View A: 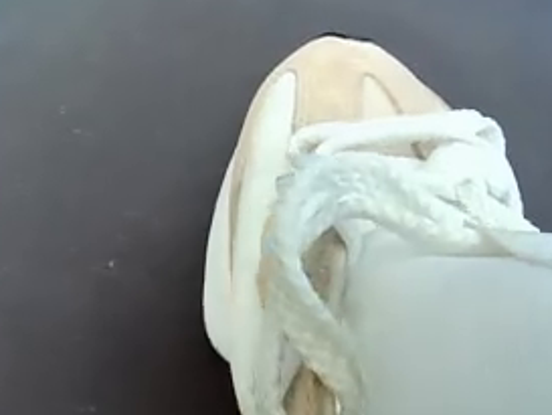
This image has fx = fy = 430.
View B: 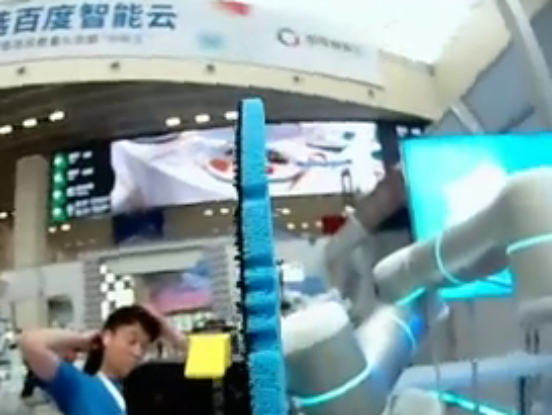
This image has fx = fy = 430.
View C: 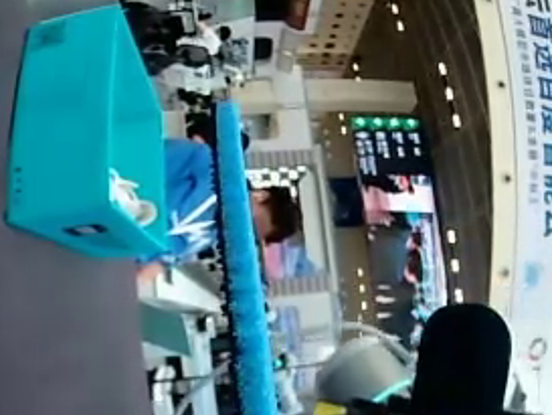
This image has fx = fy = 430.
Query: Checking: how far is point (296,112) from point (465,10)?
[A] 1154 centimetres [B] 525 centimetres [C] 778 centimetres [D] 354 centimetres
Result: [D] 354 centimetres
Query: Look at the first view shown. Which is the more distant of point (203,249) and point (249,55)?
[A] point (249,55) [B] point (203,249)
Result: [A] point (249,55)
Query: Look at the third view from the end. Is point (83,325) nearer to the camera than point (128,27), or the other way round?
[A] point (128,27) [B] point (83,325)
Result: [B] point (83,325)
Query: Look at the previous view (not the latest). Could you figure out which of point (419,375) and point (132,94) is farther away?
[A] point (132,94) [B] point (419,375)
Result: [A] point (132,94)
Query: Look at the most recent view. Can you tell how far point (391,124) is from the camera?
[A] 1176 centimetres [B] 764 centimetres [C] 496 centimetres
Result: [B] 764 centimetres
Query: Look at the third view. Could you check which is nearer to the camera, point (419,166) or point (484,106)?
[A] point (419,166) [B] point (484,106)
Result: [B] point (484,106)
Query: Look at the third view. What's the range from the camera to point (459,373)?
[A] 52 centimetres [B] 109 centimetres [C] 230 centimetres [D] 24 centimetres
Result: [D] 24 centimetres
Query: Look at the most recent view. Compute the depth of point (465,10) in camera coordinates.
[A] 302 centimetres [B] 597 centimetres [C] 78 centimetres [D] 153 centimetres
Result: [B] 597 centimetres
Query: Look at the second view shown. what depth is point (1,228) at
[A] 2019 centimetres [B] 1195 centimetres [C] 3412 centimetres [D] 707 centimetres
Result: [D] 707 centimetres
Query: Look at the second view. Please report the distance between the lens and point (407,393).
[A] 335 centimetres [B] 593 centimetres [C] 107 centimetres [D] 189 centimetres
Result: [D] 189 centimetres
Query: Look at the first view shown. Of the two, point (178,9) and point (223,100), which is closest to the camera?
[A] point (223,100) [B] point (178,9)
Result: [A] point (223,100)
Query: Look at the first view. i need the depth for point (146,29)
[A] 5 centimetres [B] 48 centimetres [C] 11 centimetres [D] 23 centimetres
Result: [D] 23 centimetres
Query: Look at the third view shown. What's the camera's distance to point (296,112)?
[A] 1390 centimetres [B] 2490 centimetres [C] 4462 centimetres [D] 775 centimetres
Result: [D] 775 centimetres
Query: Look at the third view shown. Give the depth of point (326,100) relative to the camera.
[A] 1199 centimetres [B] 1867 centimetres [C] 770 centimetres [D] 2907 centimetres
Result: [C] 770 centimetres
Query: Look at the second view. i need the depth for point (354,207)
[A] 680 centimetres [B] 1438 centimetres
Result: [A] 680 centimetres
